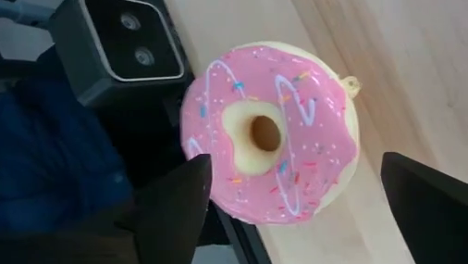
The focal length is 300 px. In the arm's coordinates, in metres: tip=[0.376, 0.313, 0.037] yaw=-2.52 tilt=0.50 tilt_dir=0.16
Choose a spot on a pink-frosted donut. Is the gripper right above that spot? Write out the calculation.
Pink-frosted donut: at (270, 130)
Spot straight below the gripper: (312, 164)
Error right in the picture: about -0.024 m
Error up in the picture: about 0.009 m
Picture right, in the arm's axes = (cos(yaw), sin(yaw)) = (cos(-2.52), sin(-2.52)) = (-0.813, -0.582)
Picture up, in the arm's axes = (-sin(yaw), cos(yaw)) = (0.582, -0.813)
Move = error right * picture right + error up * picture up = -0.024 * (-0.813, -0.582) + 0.009 * (0.582, -0.813) = (0.025, 0.007) m
Goal = tip + move = (0.376, 0.313) + (0.025, 0.007) = (0.401, 0.320) m
Distance to move = sqrt(0.025^2 + 0.007^2) = 0.026 m
Lined up (within 0.02 m)? 0.026 >= 0.02, so no
